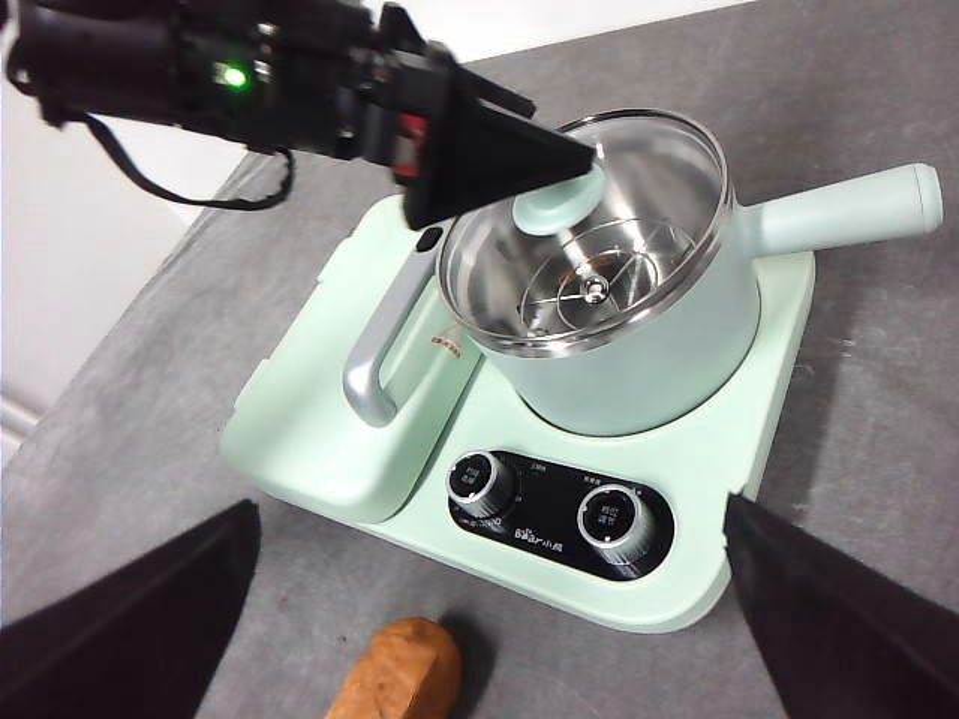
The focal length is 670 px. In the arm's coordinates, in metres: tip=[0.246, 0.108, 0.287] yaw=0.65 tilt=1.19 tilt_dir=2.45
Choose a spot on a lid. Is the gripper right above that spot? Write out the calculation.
Lid: pixel (555, 268)
Spot straight below the gripper: below the picture
Gap right in the picture ≈ -0.031 m
Gap up in the picture ≈ 0.226 m
Picture right, in the arm's axes = (cos(yaw), sin(yaw)) = (cos(0.65), sin(0.65)) = (0.796, 0.605)
Picture up, in the arm's axes = (-sin(yaw), cos(yaw)) = (-0.605, 0.796)
Move = gap right × picture right + gap up × picture up = -0.031 × (0.796, 0.605) + 0.226 × (-0.605, 0.796) = (-0.161, 0.161) m
Target = tip + move = (0.246, 0.108) + (-0.161, 0.161) = (0.085, 0.269) m
Distance to move = √((-0.161)² + 0.161²) = 0.228 m
Lined up (within 0.02 m)? 0.228 ≥ 0.02, so no
